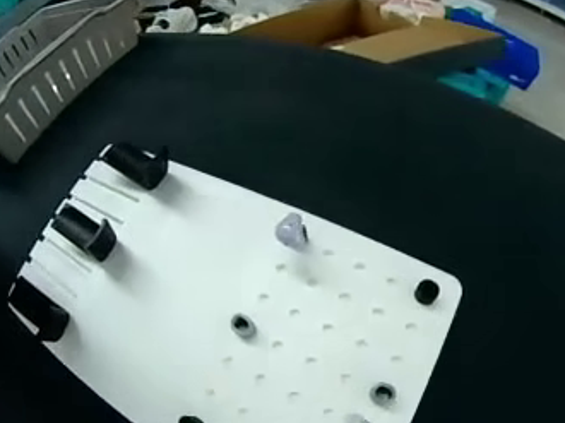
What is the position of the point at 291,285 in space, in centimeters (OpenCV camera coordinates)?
(0.5, 4.1, 19.8)

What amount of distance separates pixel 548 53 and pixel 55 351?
2.57m

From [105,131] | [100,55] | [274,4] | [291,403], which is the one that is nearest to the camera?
[291,403]

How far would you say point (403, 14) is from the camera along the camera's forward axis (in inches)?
30.53

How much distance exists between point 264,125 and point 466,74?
3.318 ft

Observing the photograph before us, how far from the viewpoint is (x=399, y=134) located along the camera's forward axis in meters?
0.26

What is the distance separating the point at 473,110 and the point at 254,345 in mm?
259

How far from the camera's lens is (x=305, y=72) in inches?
12.69

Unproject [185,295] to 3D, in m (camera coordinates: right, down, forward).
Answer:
(-0.058, 0.046, 0.204)

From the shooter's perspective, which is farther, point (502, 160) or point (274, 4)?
point (274, 4)

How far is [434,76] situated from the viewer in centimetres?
44.3

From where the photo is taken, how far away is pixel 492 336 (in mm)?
171

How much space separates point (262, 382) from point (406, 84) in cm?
27.0

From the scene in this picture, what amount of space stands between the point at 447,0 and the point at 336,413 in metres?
1.54

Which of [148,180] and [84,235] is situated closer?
[84,235]

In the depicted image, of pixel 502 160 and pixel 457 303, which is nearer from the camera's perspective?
pixel 457 303

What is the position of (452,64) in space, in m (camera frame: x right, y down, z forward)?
(0.221, -0.222, 0.442)

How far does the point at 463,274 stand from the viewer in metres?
0.20

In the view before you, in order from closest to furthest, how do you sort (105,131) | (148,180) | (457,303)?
(457,303) → (148,180) → (105,131)

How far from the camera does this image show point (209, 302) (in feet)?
0.66

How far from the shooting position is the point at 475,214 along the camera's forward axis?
0.713 ft

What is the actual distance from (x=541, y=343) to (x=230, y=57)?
0.37 m

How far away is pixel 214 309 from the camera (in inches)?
7.74
